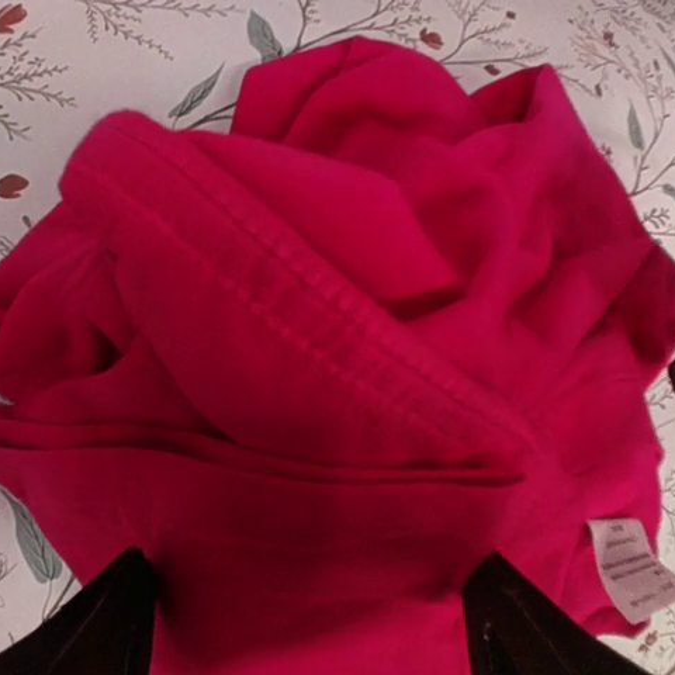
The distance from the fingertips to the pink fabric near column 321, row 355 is 5.8 centimetres.
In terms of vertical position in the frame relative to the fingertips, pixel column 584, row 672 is further down.
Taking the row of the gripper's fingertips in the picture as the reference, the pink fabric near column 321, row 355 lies above it.
